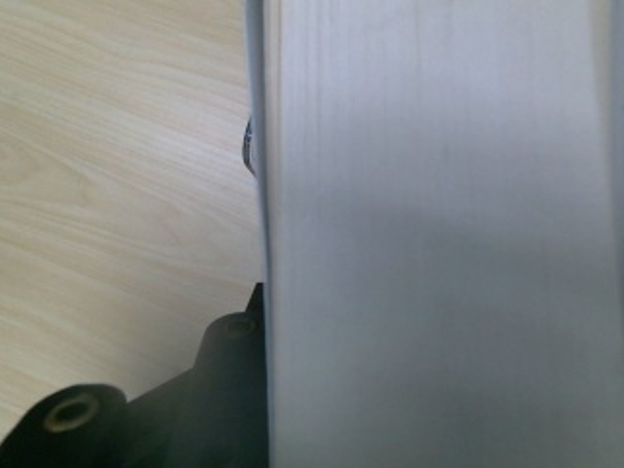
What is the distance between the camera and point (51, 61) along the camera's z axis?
0.366 m

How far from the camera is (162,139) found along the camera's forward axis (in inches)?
13.61

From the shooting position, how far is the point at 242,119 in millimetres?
341

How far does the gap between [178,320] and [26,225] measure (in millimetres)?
146

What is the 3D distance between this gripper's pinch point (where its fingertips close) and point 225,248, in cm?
23.1

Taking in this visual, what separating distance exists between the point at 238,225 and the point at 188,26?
6.86 inches

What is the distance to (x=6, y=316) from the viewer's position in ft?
1.114

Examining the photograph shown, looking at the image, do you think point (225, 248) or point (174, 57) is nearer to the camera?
point (225, 248)

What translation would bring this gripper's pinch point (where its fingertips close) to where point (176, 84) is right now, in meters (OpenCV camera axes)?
(-0.126, -0.127, 0.240)

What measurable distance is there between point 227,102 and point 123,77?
90 millimetres

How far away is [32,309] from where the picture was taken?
1.109 ft

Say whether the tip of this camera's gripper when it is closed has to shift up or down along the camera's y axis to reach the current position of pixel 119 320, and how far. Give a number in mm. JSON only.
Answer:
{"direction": "down", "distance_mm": 59}

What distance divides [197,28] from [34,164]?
0.563 ft

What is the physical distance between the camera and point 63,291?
337 millimetres

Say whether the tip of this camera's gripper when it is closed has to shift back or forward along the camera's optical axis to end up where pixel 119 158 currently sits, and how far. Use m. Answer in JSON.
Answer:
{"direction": "forward", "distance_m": 0.236}

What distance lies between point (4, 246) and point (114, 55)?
17.5 cm

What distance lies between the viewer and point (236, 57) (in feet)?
1.146

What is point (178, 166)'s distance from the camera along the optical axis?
341mm

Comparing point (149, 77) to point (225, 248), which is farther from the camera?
point (149, 77)

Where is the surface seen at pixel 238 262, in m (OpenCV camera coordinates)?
(-0.054, 0.021, 0.325)

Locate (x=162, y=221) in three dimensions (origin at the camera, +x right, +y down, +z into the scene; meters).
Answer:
(-0.114, -0.010, 0.336)

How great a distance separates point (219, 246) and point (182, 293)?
44 mm

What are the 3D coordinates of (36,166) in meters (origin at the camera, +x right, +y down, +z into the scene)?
(-0.219, -0.054, 0.354)

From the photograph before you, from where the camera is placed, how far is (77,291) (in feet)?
1.101

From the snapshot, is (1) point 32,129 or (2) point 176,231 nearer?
(2) point 176,231
